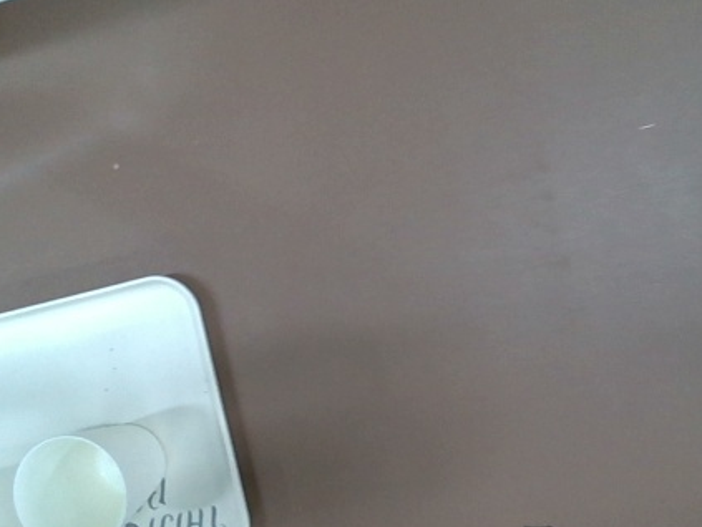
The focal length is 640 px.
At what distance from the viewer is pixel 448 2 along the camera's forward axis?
45.8 centimetres

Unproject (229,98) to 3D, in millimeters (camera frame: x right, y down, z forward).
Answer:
(-88, -119, 479)

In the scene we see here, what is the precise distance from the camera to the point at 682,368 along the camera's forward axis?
42.4 centimetres

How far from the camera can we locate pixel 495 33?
452 mm

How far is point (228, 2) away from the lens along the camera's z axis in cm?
48.2

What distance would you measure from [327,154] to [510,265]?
0.151 meters

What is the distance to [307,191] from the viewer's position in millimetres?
468

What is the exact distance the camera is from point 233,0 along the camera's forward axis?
0.482m

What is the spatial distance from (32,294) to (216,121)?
0.194 metres

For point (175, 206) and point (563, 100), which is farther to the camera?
point (175, 206)

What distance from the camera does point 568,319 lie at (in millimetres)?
437

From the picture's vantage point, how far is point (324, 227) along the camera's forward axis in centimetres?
46.5

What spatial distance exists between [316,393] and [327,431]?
0.029m

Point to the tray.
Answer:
[90, 347]

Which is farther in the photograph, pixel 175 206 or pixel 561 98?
pixel 175 206

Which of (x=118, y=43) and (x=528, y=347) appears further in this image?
(x=118, y=43)

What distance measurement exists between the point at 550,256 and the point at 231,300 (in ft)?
0.754

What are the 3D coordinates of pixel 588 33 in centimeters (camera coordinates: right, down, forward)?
(16.3, -15.7, 44.3)
